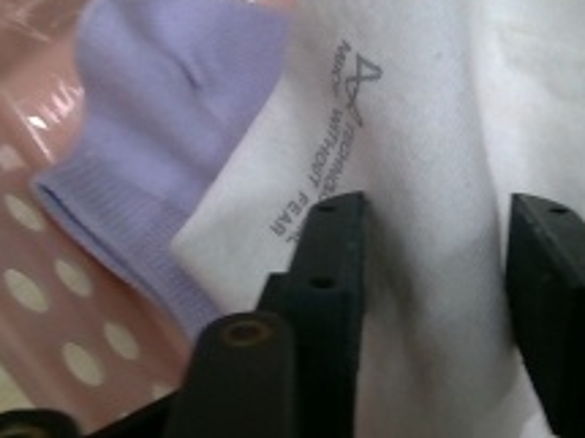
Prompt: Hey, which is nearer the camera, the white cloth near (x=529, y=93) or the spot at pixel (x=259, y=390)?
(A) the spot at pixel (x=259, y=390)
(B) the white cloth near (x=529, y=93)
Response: (A) the spot at pixel (x=259, y=390)

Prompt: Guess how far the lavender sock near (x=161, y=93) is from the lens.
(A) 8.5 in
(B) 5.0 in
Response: (B) 5.0 in

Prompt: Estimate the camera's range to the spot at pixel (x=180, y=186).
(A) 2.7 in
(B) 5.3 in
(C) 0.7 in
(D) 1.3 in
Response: (B) 5.3 in

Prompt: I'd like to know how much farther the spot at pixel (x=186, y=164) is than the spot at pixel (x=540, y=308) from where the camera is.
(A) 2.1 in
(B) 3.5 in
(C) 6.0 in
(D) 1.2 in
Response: (A) 2.1 in

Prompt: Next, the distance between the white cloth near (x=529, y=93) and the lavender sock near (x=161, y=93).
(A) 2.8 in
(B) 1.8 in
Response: (A) 2.8 in

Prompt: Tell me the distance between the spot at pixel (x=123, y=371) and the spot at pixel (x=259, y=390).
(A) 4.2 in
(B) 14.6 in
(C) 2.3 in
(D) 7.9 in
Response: (C) 2.3 in

